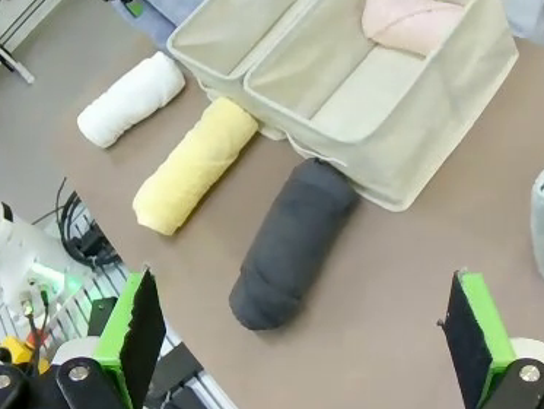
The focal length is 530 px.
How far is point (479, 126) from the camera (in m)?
0.622
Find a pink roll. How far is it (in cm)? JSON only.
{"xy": [401, 18], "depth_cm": 69.5}
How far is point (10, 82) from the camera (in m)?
3.714
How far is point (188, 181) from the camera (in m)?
0.735
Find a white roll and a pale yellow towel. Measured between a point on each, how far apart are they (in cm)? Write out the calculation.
White roll: at (149, 86), depth ≈ 92.3 cm
Pale yellow towel: at (197, 162), depth ≈ 73.9 cm
Offset in the image plane ≈ 16.9 cm
Depth offset = 92.3 - 73.9 = 18.4 cm
Total distance = sqrt(offset in the image plane^2 + depth offset^2) = sqrt(16.9^2 + 18.4^2) = 25.0 cm
